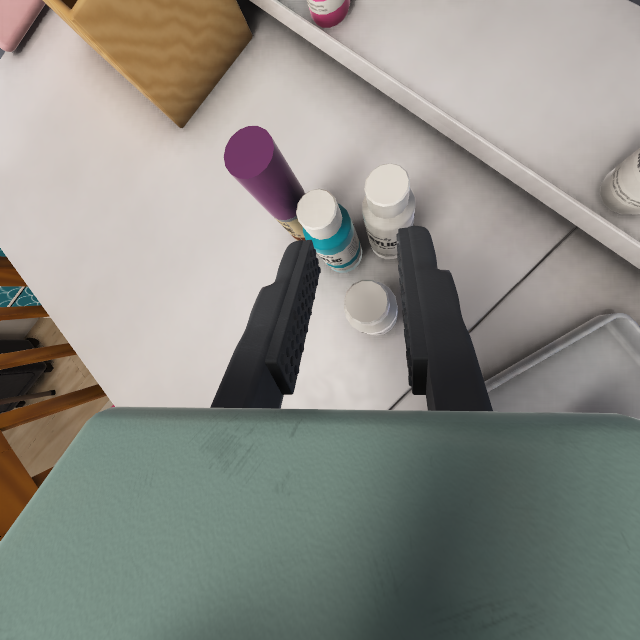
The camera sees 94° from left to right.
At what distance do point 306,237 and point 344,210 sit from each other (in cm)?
3.0

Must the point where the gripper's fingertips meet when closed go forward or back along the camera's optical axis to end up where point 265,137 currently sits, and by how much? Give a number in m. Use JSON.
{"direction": "forward", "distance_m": 0.026}

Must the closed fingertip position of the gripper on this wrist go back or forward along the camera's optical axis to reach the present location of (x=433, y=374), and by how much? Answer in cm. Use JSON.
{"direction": "back", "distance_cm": 6.7}

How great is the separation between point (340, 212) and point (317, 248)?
2.8 centimetres

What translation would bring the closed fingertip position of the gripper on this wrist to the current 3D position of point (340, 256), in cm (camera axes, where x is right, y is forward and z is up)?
(-0.1, 8.9, 0.8)

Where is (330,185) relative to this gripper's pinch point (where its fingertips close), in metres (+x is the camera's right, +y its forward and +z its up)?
(-0.007, 0.148, 0.087)

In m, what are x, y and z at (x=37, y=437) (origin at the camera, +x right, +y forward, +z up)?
(-1.457, 1.539, -0.606)

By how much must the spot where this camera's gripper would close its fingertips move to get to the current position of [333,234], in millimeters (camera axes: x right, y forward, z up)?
(-8, 59, 16)

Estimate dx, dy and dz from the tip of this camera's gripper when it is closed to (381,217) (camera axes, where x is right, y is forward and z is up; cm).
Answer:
(2.1, 5.3, 2.4)

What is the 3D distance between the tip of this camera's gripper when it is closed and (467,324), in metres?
0.16

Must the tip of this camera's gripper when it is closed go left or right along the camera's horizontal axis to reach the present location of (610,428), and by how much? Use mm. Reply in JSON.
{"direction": "right", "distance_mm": 18}

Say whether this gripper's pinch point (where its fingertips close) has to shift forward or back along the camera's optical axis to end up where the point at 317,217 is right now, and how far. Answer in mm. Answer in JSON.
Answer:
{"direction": "forward", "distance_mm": 45}

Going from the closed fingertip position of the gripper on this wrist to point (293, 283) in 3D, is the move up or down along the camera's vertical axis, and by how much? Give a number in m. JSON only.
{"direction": "down", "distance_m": 0.026}

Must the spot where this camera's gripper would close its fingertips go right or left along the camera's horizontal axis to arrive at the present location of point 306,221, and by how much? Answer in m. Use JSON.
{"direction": "left", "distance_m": 0.024}

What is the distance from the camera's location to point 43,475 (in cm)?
29.0

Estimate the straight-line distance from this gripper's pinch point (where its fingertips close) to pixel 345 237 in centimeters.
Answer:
6.8

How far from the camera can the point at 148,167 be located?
0.33m

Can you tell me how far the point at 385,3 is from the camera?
0.782 feet

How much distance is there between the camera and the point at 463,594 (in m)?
0.03

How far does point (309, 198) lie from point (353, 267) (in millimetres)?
93
